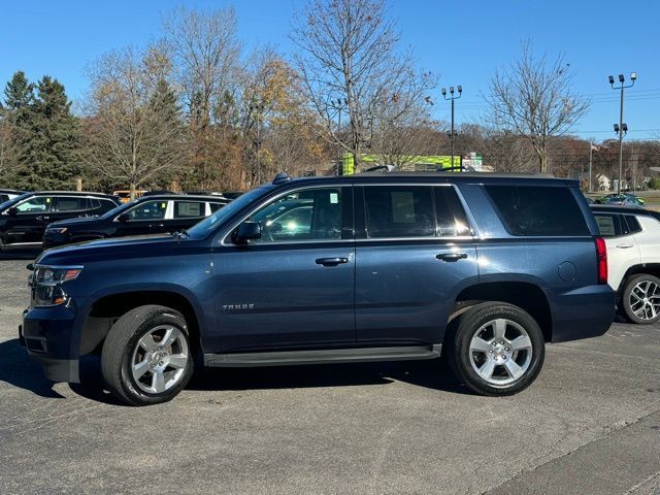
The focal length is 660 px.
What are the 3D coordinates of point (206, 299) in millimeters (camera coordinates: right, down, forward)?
(-979, 414, 5270)

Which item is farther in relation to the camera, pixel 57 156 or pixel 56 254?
pixel 57 156

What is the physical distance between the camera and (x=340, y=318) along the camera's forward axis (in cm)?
542

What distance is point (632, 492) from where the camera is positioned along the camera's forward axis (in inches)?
153

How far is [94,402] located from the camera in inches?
217

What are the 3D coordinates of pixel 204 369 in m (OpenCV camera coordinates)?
(-1.25, 1.22, 6.61)

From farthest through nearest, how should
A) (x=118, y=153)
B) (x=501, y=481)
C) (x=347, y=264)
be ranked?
(x=118, y=153), (x=347, y=264), (x=501, y=481)

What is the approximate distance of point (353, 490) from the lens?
12.8 feet

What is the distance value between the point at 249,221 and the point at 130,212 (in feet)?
29.4

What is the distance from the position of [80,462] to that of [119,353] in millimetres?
1076

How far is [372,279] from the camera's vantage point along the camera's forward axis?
5.45 meters

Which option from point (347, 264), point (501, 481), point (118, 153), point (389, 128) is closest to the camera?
point (501, 481)

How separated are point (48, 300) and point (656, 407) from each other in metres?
4.98

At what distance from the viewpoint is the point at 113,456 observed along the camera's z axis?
14.4 feet

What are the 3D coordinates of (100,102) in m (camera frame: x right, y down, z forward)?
(-11.46, -7.24, 33.12)

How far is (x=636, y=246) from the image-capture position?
902cm

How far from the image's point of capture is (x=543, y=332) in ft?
19.7

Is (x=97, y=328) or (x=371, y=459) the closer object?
(x=371, y=459)

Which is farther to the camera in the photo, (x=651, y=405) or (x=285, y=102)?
(x=285, y=102)

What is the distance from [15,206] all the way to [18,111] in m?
40.2

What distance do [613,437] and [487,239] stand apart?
1846mm

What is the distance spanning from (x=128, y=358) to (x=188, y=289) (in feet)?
2.37

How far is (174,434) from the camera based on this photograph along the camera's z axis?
4.78m
